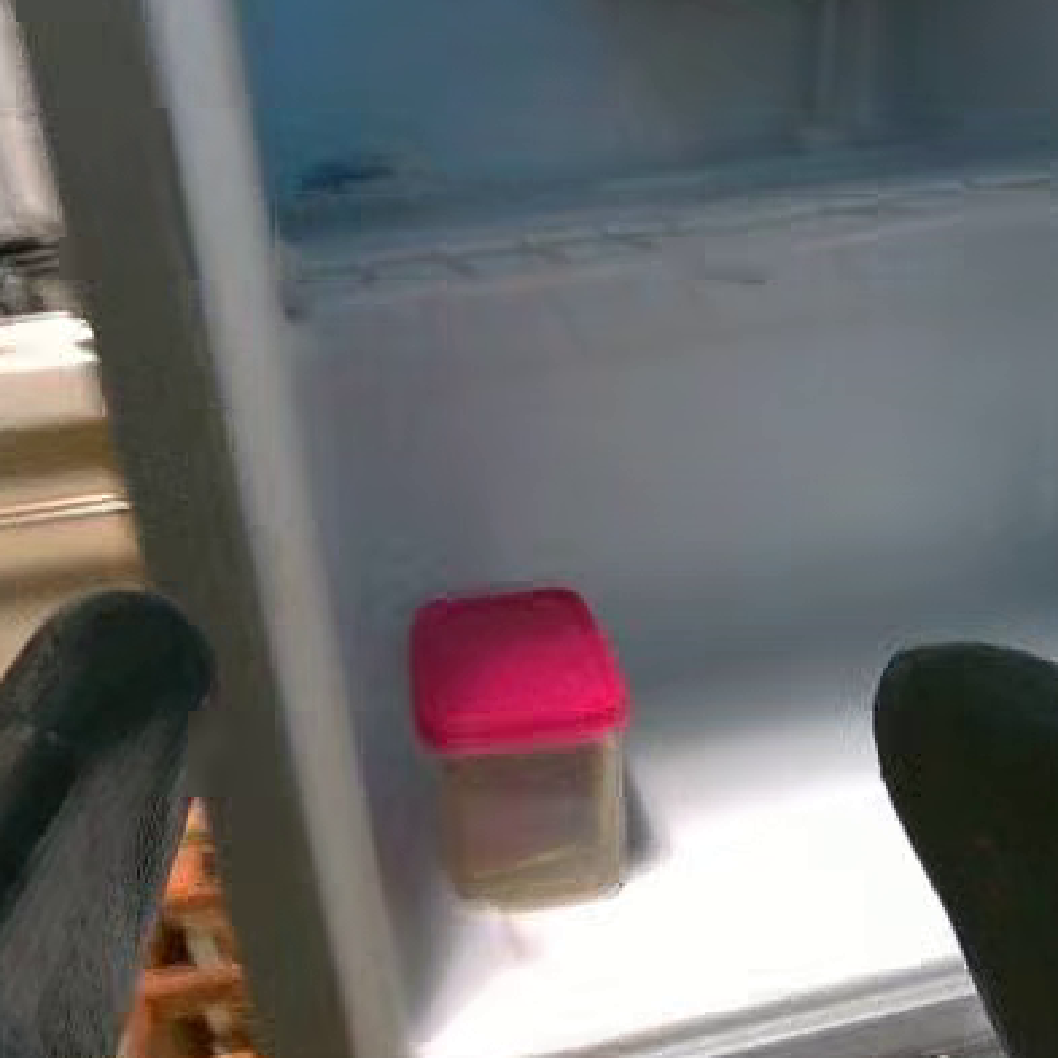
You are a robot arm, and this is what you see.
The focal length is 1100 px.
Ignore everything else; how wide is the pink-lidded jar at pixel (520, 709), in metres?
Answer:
0.054 m.
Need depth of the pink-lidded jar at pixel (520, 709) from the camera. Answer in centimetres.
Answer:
31.6 cm.
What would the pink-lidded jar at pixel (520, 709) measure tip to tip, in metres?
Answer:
0.103 m.
